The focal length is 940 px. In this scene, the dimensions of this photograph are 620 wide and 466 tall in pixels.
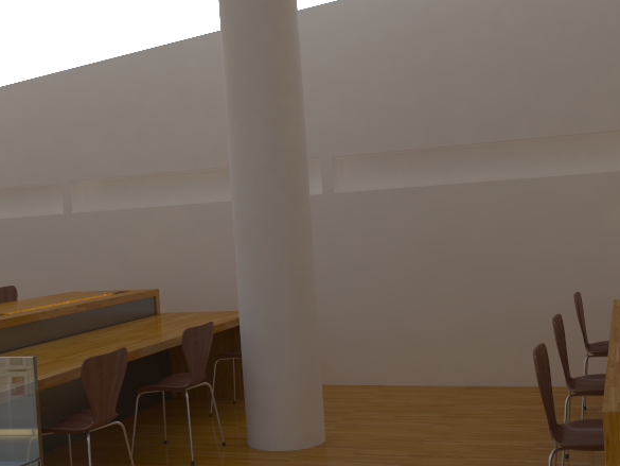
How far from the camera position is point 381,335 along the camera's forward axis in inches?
265

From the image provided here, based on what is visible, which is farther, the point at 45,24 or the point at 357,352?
the point at 45,24

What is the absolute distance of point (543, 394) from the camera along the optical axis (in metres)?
3.29

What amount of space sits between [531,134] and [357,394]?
6.83 ft

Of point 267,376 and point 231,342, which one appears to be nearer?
point 267,376

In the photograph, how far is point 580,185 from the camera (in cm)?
629

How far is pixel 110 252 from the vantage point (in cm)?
737

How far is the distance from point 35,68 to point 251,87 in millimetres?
3434

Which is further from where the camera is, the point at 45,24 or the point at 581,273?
the point at 45,24

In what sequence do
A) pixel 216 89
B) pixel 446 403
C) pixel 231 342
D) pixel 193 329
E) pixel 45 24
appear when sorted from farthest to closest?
pixel 45 24 → pixel 216 89 → pixel 231 342 → pixel 446 403 → pixel 193 329

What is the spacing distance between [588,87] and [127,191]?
3.56m

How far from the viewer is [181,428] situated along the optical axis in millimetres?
5623

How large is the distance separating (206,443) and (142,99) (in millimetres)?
3089

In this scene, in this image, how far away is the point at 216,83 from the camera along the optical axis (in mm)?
7048

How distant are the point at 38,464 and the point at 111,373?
28.7 inches

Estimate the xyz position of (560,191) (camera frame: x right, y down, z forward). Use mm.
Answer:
(1623, -270, 6333)

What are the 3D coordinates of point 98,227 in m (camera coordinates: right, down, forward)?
(-1.69, -0.04, 7.40)

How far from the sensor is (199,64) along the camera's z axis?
7.08 metres

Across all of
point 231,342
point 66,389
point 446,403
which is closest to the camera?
point 66,389

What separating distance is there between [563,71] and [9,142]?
4.36m

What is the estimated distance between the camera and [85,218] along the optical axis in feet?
24.4

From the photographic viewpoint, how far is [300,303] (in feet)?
16.4

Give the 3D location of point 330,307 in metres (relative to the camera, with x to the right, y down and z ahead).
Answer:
(0.14, 0.54, 6.84)
